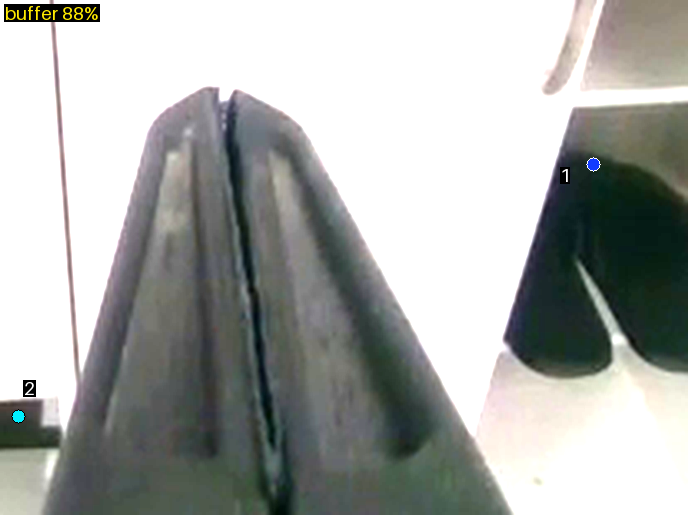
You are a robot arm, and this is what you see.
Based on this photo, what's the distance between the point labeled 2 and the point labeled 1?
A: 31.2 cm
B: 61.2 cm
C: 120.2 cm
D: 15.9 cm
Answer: B
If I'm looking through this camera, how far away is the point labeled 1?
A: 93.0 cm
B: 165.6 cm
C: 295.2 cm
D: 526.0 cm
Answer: A
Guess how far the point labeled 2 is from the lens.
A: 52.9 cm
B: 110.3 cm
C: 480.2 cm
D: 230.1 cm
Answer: B
